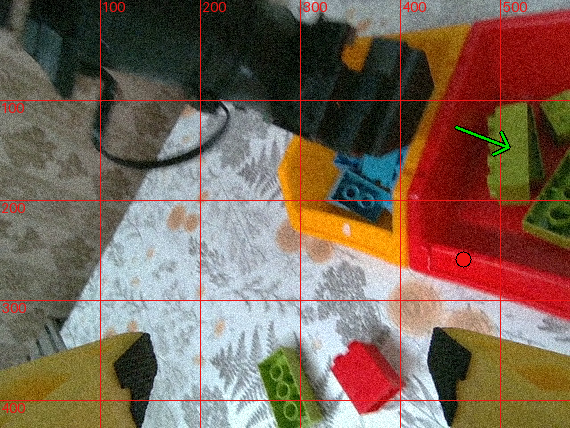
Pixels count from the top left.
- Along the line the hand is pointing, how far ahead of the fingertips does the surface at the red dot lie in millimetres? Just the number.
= 123
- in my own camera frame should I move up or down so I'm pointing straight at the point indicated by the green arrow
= up
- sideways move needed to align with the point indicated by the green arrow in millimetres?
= 148 to the right
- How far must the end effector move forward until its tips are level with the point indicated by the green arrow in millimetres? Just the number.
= 158
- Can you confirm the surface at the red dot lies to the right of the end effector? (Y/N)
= Y
